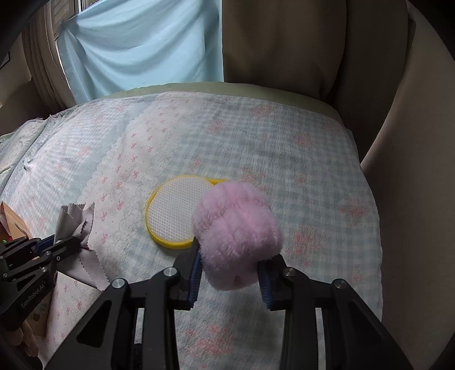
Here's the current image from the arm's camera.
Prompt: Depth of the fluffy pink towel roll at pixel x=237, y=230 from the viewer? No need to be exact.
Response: Approximately 9 centimeters.

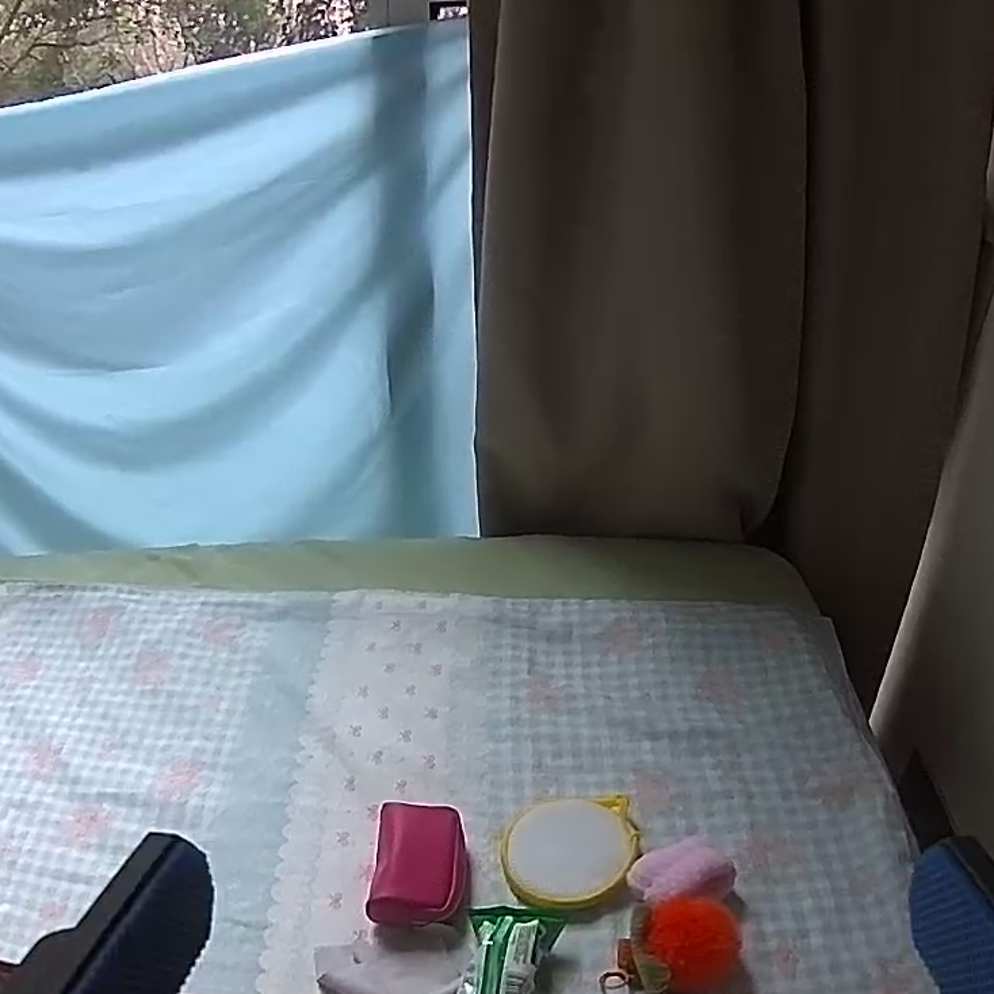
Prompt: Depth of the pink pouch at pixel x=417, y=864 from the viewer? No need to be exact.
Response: Approximately 61 centimeters.

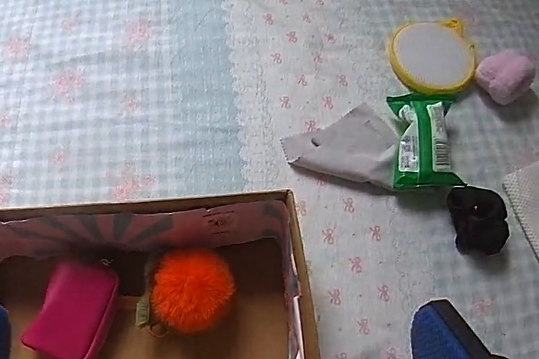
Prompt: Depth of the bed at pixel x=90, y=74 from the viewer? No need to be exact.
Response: Approximately 56 centimeters.

